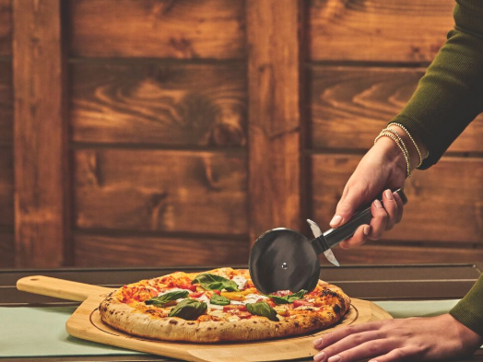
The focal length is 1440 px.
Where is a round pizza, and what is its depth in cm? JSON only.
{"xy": [219, 309], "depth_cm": 178.0}
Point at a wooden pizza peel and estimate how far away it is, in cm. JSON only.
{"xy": [182, 350], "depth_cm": 166.8}
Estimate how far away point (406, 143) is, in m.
1.968
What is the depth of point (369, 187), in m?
1.945
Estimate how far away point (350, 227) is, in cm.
182.6
